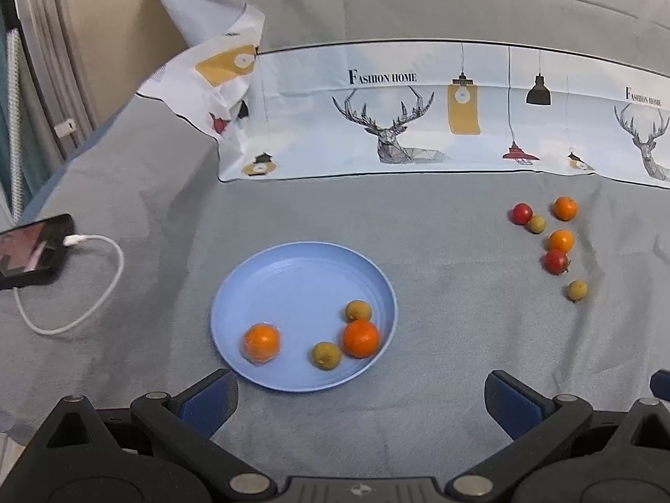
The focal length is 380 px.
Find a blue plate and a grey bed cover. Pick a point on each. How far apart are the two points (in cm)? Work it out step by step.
Blue plate: at (303, 272), depth ≈ 44.4 cm
Grey bed cover: at (426, 425), depth ≈ 33.3 cm
Difference across the image ≈ 19.3 cm
Depth difference = 44.4 - 33.3 = 11.1 cm
Distance = sqrt(difference across the image^2 + depth difference^2) = sqrt(19.3^2 + 11.1^2) = 22.3 cm
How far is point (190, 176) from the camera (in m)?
0.447
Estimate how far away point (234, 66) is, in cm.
55.9
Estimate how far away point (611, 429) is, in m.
0.077
